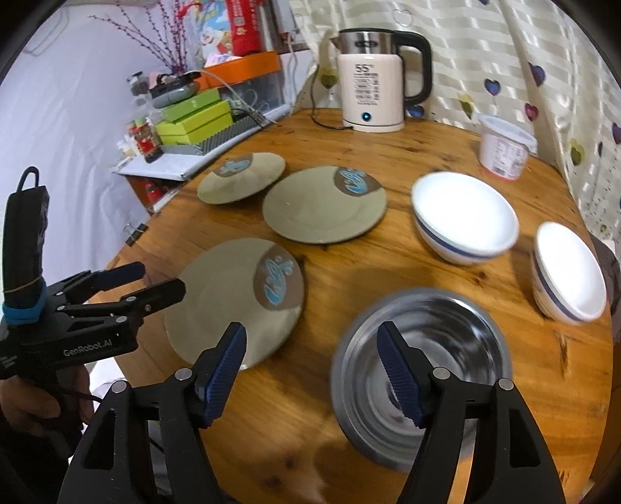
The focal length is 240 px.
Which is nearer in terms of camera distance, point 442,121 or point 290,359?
point 290,359

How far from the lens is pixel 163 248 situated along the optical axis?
0.31 meters

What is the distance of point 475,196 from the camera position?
20.1cm

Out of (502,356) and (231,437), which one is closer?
(502,356)

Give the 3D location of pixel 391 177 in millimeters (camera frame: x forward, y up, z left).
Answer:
(321, 126, -119)

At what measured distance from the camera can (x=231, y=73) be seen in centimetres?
49.5

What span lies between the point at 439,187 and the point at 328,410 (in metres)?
0.23

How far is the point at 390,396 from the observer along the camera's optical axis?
0.15 metres

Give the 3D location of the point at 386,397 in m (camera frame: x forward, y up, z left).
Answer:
(0.147, -0.098, -0.055)

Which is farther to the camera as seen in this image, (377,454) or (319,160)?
(319,160)

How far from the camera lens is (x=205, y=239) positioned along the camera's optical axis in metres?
0.30

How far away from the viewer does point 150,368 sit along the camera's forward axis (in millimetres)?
190

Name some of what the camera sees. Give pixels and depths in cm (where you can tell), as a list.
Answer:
- steel bowl (457, 349): 15.4 cm
- big white bowl (466, 217): 20.9 cm
- white tub (503, 151)
- small white bowl (571, 268)

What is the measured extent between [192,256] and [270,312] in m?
0.15

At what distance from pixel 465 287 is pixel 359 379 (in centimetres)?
14.0

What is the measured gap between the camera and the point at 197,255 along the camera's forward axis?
28.2cm

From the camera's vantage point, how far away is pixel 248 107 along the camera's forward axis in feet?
1.96

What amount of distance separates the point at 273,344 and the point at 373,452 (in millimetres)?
112
